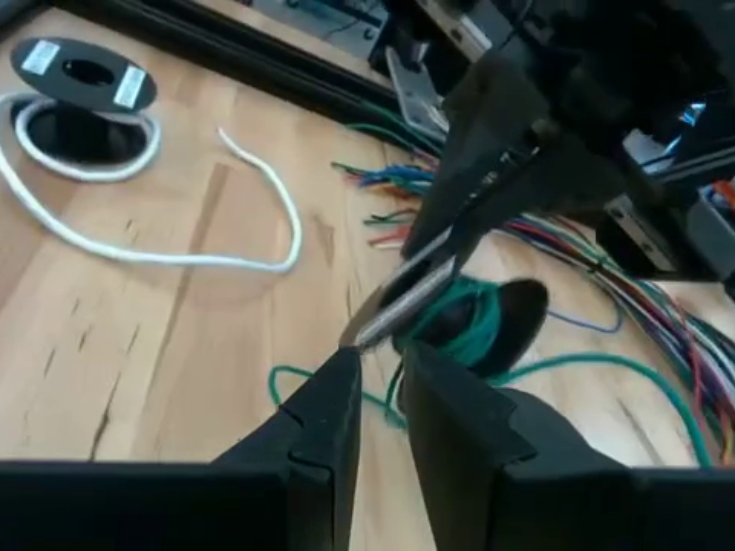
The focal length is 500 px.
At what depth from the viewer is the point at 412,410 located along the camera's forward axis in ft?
0.322

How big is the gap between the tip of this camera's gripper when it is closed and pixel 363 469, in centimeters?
11.1

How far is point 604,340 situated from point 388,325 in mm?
250

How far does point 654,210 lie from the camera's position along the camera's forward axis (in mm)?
208

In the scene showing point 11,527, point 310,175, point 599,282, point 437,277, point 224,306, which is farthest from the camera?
point 599,282

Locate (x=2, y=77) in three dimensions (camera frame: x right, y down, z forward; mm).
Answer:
(-203, -110, 264)

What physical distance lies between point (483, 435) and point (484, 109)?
0.159 metres

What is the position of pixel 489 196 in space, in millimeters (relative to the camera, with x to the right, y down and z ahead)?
(49, -32, 203)

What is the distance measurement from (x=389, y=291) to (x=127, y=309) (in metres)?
0.110

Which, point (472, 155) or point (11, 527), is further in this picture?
point (472, 155)

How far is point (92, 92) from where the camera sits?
237mm

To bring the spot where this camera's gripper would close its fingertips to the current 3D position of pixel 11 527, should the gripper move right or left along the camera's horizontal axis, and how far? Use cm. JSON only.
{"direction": "left", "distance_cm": 2.9}

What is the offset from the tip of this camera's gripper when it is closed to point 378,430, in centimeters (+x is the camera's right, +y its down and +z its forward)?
(0.0, 4.9, 11.1)

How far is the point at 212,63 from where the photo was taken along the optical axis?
1.243ft

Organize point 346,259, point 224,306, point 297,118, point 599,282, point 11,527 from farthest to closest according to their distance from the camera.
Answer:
1. point 599,282
2. point 297,118
3. point 346,259
4. point 224,306
5. point 11,527

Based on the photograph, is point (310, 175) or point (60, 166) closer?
point (60, 166)

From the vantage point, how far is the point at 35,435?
0.154m

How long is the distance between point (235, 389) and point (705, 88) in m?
0.200

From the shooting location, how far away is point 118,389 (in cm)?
17.7

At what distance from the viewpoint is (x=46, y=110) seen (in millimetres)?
255

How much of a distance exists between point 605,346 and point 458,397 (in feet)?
1.073

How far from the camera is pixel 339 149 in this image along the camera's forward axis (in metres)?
0.387

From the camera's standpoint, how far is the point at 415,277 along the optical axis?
18.8 cm

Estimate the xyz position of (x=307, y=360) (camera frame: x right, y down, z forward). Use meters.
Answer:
(-0.028, 0.039, 0.229)

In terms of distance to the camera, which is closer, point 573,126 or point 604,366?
point 573,126

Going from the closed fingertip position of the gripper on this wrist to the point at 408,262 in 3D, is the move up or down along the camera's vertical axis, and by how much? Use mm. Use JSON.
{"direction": "up", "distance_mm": 25}

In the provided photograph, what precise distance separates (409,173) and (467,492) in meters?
0.333
